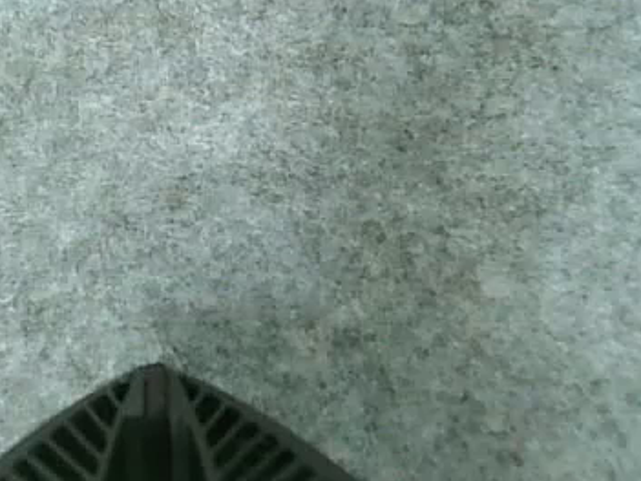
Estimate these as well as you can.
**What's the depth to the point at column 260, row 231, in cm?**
16.2

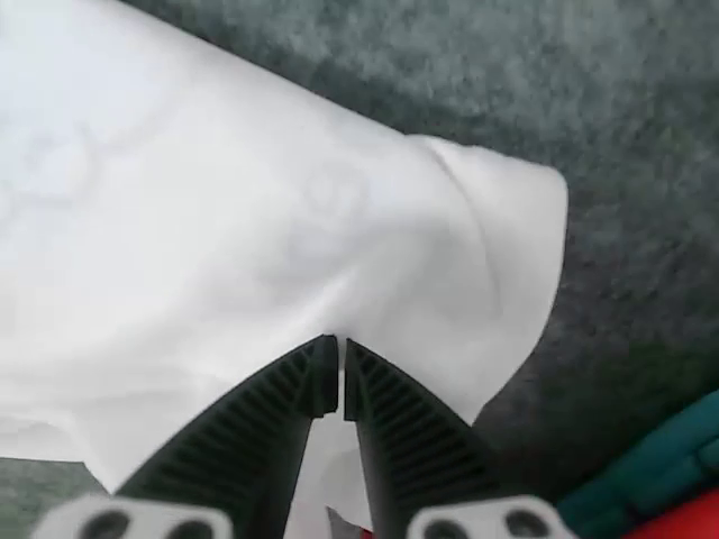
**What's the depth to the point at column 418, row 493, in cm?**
8.2

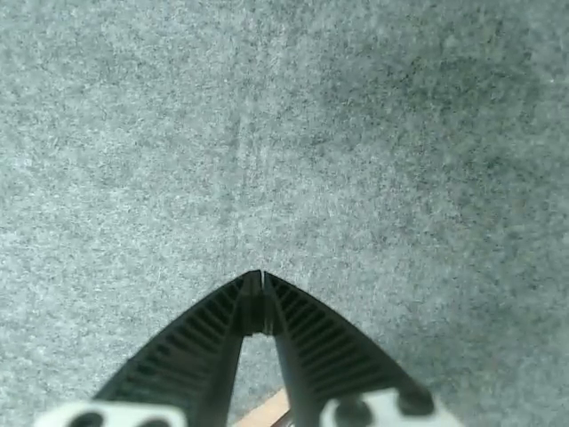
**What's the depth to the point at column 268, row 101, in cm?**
20.0

